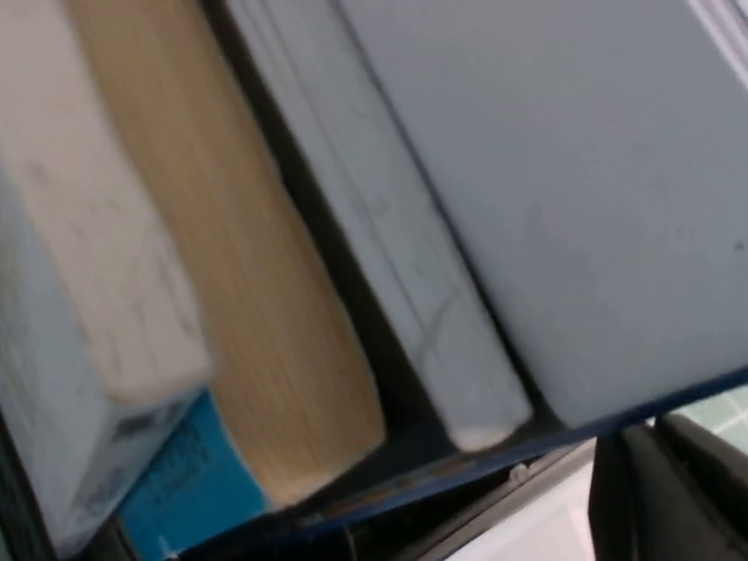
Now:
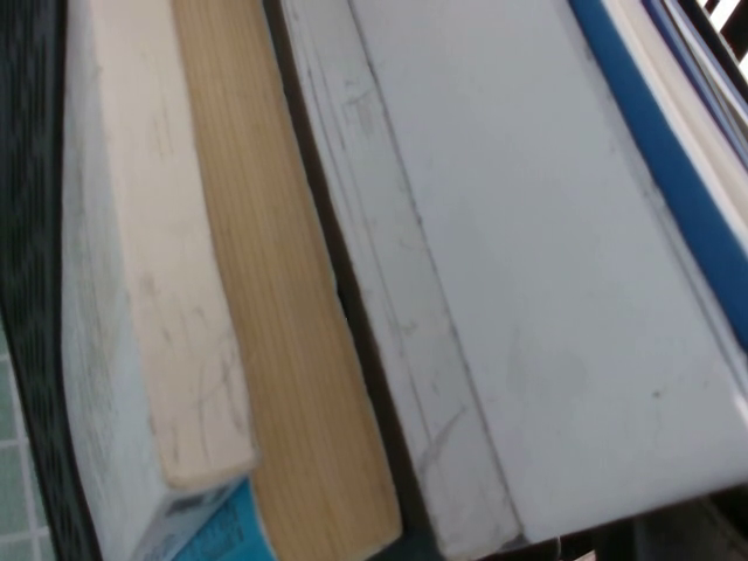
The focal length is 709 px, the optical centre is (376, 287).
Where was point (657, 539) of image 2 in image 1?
on the gripper
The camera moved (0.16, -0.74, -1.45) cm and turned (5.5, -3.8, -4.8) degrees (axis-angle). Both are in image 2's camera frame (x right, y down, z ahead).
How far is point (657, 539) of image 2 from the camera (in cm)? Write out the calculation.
Same point in image 1: it moves with the camera, so can't triangulate
Depth by eye ≈ 7.8 cm
